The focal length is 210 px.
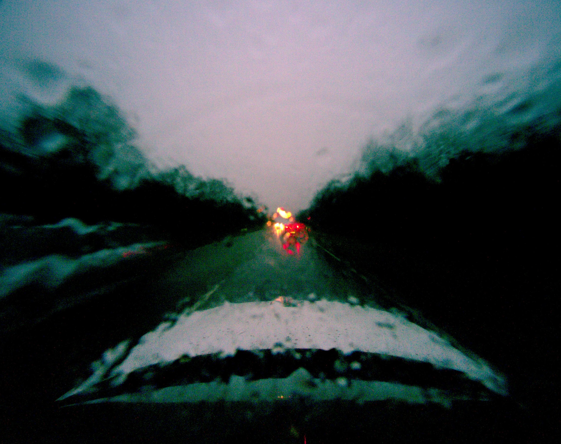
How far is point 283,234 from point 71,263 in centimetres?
1937

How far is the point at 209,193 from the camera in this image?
26407 mm

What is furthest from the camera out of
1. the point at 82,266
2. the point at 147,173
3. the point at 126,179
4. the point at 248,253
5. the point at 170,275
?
the point at 147,173

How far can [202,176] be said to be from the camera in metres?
25.5

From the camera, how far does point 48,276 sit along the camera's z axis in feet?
8.62

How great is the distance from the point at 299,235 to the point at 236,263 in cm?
1438

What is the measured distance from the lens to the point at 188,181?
82.1 feet

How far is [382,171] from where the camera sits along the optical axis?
18138mm

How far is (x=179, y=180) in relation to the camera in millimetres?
26627

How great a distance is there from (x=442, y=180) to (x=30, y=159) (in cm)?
2128

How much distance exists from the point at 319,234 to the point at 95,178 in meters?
20.1

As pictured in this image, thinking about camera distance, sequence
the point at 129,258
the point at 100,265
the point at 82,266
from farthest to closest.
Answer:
the point at 129,258 → the point at 100,265 → the point at 82,266

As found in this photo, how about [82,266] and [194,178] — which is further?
[194,178]

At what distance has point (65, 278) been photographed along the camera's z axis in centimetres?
270

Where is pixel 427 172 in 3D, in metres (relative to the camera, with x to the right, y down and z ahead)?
(10.34, -3.48, 15.19)

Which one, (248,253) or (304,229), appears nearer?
(248,253)

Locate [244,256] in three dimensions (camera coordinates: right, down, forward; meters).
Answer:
(-1.81, 1.62, 9.59)

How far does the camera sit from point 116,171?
45.5 ft

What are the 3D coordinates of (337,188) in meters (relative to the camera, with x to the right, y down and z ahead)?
(9.30, -5.57, 36.62)

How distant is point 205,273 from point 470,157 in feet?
52.6

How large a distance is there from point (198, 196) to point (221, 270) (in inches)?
844

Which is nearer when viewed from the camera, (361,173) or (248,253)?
(248,253)

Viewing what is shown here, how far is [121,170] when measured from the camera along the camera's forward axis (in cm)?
1401
